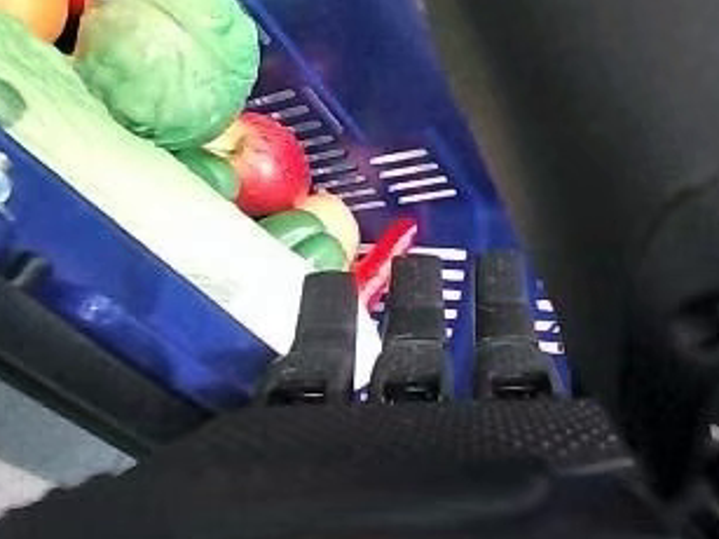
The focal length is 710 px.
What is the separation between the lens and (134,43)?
1.193 ft

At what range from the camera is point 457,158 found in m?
0.467

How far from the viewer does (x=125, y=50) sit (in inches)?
14.34

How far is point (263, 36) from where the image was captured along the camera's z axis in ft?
1.417

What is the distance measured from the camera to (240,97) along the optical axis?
0.398 metres

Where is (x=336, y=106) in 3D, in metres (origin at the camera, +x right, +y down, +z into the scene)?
(-0.015, -0.107, 0.464)

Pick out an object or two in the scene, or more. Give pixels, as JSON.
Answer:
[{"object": "black handle", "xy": [33, 348]}]

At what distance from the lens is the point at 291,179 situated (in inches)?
18.28

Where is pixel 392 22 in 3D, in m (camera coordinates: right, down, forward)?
(0.019, -0.144, 0.404)

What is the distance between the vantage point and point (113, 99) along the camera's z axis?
14.60 inches

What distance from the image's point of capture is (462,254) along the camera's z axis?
0.490 m
